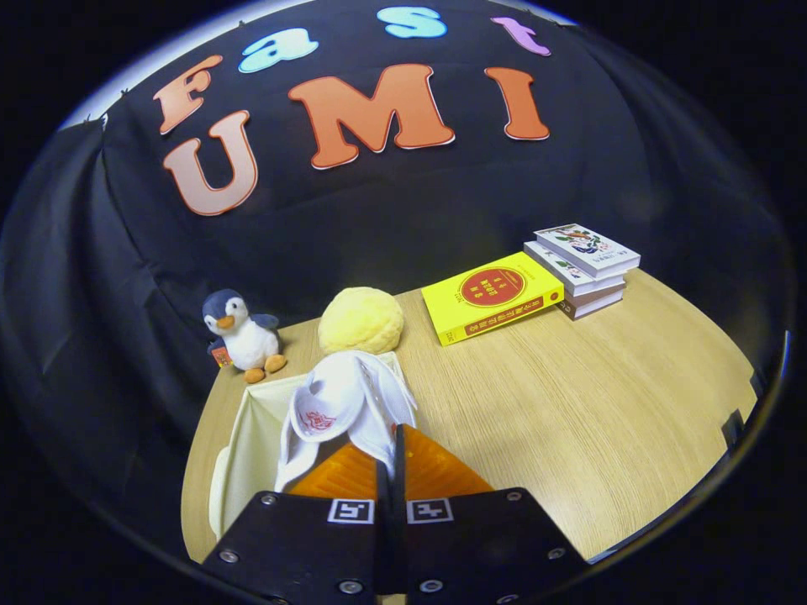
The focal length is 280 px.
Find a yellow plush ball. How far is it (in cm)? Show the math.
Position in the image: (361, 320)
Opposite edges: (320, 320), (404, 320)
Apparent size = 404 - 320 = 84 px
True size ≈ 15.2 cm
Distance = focal length · true size / apparent size = 280 · 15.2 / 84 = 50.7 cm
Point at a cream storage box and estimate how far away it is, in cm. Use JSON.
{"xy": [255, 436], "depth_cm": 27.1}
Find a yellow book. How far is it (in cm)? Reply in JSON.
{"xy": [493, 295], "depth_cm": 50.2}
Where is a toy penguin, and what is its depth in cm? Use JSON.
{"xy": [241, 334], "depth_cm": 52.2}
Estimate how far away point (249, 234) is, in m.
0.666
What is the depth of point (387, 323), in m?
0.475
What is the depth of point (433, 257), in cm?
73.4
